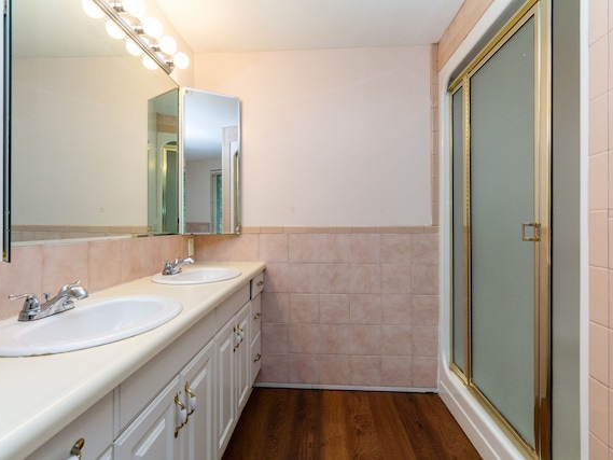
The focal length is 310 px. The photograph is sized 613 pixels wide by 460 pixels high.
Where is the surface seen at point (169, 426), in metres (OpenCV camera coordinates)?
(-0.41, 0.58, 0.89)

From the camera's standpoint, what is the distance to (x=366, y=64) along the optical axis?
6.91 feet

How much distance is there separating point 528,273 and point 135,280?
1.76 m

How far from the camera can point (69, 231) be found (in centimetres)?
111

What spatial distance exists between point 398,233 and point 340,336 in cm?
81

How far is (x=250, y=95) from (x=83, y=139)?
47.7 inches

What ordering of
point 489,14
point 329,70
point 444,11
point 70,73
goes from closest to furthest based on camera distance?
point 70,73 → point 489,14 → point 444,11 → point 329,70

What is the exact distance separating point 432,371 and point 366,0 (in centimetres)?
229

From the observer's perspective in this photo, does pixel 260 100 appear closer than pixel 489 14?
No

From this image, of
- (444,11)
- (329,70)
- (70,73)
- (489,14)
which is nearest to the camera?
(70,73)

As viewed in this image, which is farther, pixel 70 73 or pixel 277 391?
pixel 277 391

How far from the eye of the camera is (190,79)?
2.10 m

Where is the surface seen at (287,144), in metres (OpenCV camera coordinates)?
(-0.14, -0.59, 2.12)

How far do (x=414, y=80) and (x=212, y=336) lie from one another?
2.02 m

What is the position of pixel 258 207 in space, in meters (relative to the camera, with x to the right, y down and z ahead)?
(-0.34, -0.16, 2.13)

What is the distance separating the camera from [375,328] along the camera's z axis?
2.10 m

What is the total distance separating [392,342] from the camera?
2.10 meters

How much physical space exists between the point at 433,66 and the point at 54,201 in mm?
2273

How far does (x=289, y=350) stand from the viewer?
2118 mm

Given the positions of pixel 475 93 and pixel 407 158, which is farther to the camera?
pixel 407 158

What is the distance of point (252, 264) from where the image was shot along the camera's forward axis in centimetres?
206

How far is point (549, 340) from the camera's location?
1.17 metres

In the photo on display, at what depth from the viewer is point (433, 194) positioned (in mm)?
2083
